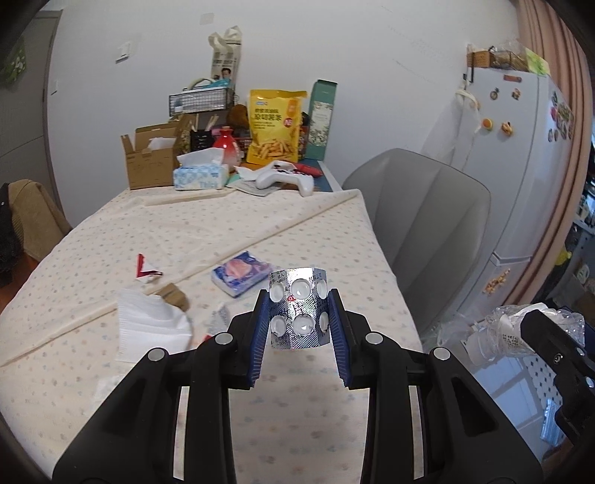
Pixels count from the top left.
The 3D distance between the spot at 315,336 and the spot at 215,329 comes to 159 mm.
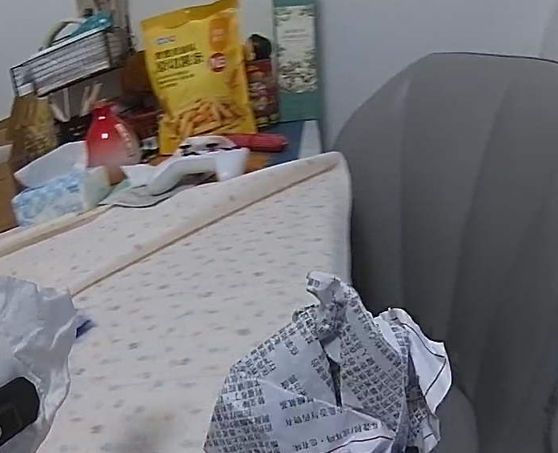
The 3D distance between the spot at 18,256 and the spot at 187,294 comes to 352 mm.
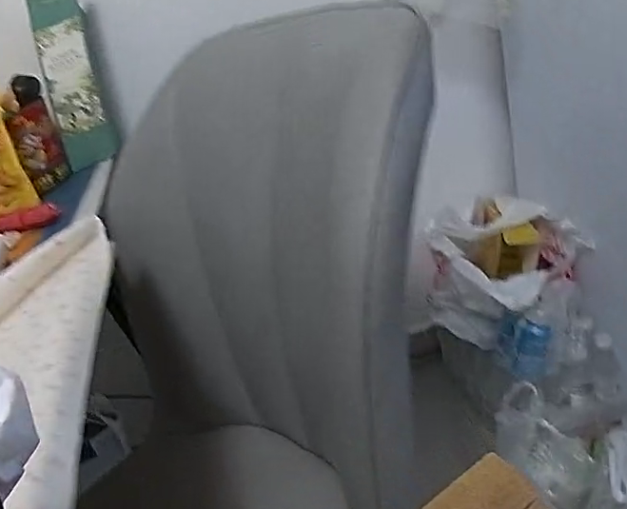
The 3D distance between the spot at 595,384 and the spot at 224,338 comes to 696 mm.
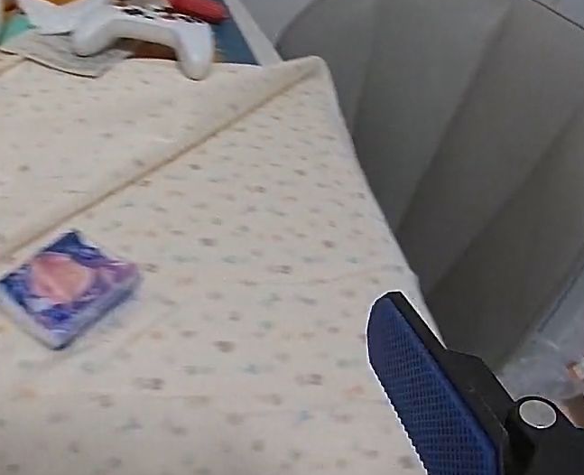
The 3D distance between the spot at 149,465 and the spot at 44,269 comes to 125 mm.
